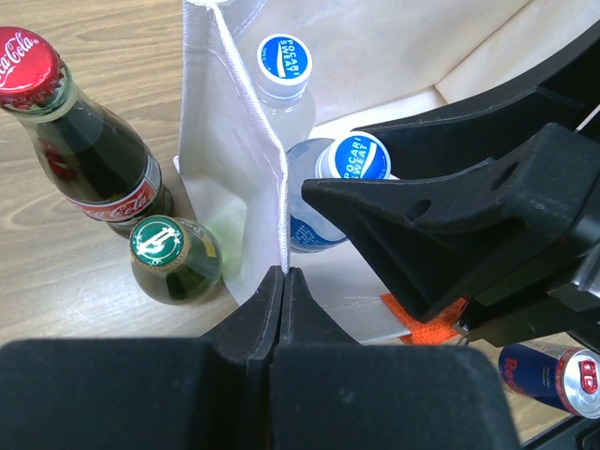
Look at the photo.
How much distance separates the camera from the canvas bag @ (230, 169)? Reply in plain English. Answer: The canvas bag @ (230, 169) lies at roughly 20.5 cm from the camera.
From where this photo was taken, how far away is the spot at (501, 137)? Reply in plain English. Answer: The estimated depth of the spot at (501, 137) from the camera is 12.8 cm.
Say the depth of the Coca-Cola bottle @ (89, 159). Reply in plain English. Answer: The depth of the Coca-Cola bottle @ (89, 159) is 17.9 cm.
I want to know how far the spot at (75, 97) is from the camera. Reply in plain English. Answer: The distance between the lens and the spot at (75, 97) is 14.9 cm.
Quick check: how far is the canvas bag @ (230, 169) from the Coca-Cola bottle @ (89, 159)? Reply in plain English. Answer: As the crow flies, the canvas bag @ (230, 169) to the Coca-Cola bottle @ (89, 159) is 6.9 cm.
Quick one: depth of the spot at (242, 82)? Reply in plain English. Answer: The estimated depth of the spot at (242, 82) from the camera is 13.4 cm.
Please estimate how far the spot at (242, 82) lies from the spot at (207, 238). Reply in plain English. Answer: The vector from the spot at (242, 82) to the spot at (207, 238) has a length of 13.9 cm.
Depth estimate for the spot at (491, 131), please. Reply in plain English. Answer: The estimated depth of the spot at (491, 131) from the camera is 12.9 cm.
